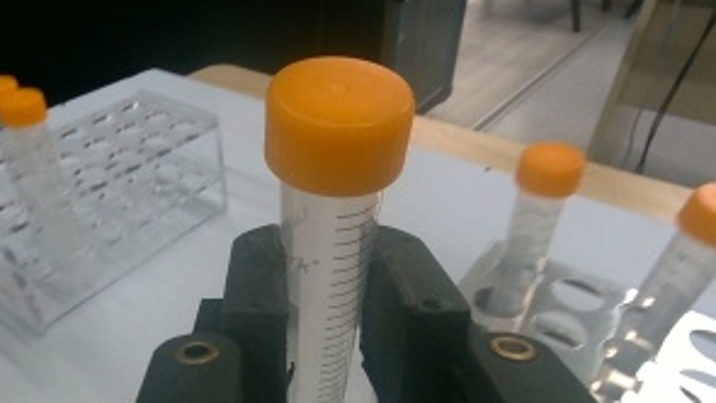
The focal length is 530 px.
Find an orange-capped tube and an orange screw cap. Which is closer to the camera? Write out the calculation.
Orange-capped tube: pixel (338, 100), depth ≈ 7.0 cm
Orange screw cap: pixel (552, 161), depth ≈ 17.6 cm
Comparison: 7.0 < 17.6
Closer to the camera: orange-capped tube
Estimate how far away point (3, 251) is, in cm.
25.8
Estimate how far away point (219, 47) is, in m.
1.17
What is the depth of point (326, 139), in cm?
6.8
